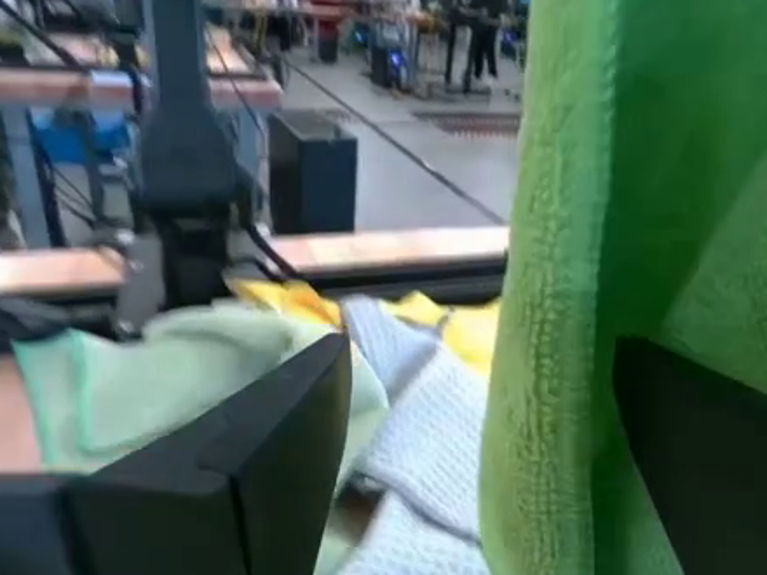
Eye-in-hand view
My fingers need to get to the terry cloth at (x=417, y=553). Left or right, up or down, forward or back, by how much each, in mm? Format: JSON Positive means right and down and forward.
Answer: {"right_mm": -15, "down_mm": 167, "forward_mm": 114}
